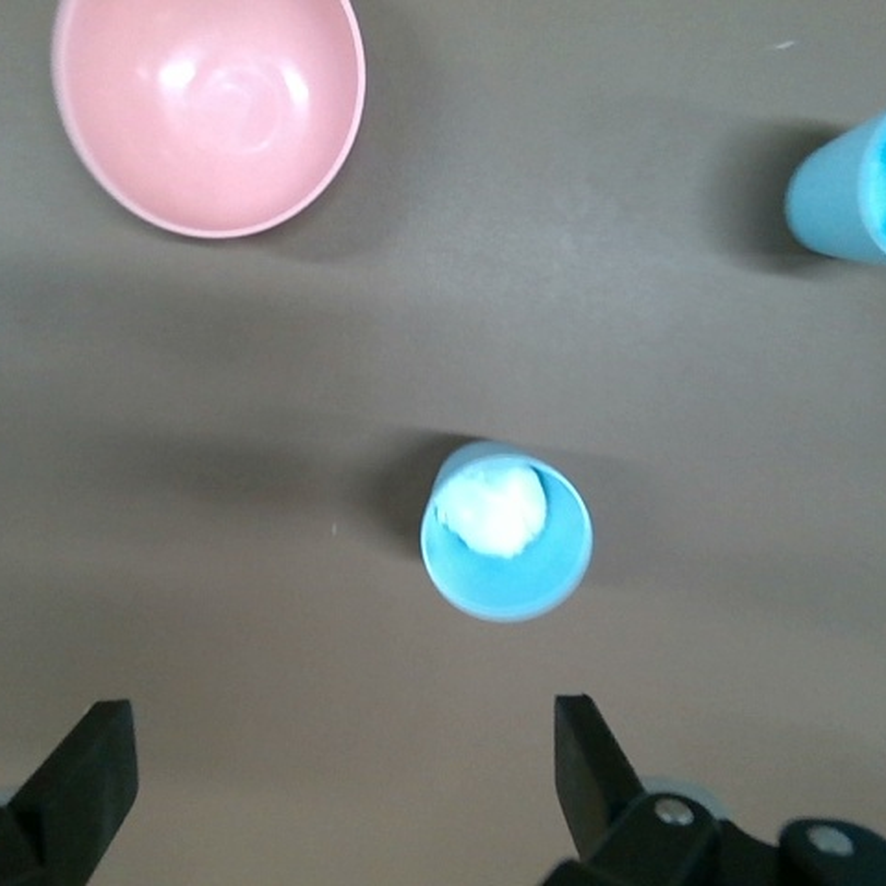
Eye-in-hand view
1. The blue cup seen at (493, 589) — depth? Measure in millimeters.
356
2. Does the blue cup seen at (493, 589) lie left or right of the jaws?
right
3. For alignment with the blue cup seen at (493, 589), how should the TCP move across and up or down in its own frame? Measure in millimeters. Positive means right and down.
[62, 34]
